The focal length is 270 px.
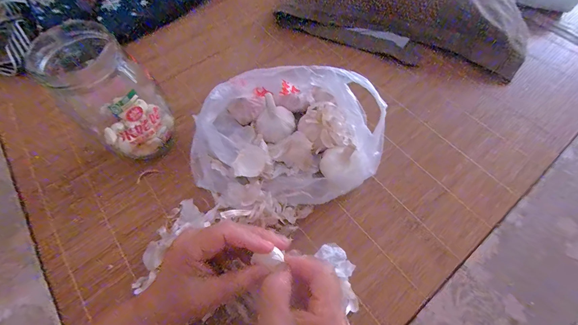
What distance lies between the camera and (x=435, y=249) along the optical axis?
315 mm

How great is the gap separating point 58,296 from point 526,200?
0.574 meters

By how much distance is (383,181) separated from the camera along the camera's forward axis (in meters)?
0.354

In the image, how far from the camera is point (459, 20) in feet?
1.460

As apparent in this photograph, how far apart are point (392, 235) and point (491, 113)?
256 millimetres

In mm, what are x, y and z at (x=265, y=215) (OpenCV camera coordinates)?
(-27, 62, 315)

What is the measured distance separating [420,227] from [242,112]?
0.279 metres

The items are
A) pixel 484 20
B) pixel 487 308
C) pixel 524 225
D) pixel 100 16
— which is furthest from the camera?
pixel 100 16

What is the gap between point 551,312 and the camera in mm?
282

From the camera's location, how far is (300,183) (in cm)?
34.8

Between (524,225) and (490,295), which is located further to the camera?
(524,225)

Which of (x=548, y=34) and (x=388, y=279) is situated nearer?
(x=388, y=279)

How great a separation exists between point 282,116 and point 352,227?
0.173m

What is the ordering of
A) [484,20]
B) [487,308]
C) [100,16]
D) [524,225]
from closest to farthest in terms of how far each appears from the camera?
1. [487,308]
2. [524,225]
3. [484,20]
4. [100,16]

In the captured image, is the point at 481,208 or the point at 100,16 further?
the point at 100,16

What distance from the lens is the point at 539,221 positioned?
1.077 feet

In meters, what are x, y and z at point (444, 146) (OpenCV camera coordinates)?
(0.220, -0.023, 0.380)

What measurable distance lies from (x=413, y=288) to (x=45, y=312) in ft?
1.334

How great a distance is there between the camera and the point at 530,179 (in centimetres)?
35.1

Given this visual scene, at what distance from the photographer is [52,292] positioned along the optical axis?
30.8cm

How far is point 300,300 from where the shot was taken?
0.223 metres

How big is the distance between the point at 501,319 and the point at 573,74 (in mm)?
421

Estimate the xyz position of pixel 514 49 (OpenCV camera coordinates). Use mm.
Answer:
(355, -179, 424)
